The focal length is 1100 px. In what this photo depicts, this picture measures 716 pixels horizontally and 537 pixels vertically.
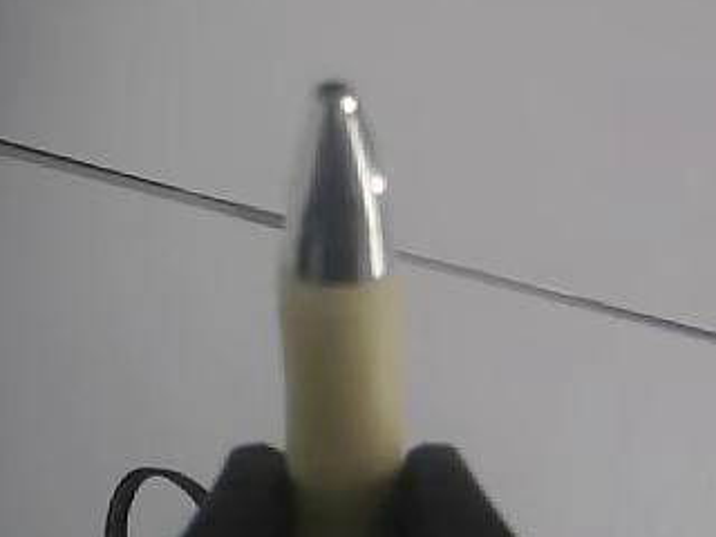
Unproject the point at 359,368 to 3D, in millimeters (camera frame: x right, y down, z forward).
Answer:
(0, 9, 99)

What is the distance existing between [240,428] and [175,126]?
0.259m

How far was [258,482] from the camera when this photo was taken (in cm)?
10.8

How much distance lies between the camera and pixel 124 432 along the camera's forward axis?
0.932 m

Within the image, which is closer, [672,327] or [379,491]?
[379,491]

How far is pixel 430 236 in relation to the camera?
0.907 meters

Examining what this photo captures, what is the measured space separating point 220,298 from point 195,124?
0.479 ft

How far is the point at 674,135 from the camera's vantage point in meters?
0.900

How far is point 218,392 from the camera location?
0.925 meters

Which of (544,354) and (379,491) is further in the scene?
(544,354)

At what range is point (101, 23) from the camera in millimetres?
888

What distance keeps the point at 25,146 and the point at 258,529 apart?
856 mm

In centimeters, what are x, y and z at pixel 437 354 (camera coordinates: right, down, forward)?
(6.6, 7.1, 91.7)

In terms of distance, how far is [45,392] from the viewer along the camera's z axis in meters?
0.929

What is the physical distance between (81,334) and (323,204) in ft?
2.829

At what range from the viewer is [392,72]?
2.929ft

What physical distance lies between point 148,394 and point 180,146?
0.211 meters

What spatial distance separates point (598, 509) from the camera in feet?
3.045

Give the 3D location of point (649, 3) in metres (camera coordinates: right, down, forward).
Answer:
(0.234, -0.213, 0.890)

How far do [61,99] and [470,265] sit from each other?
363 mm
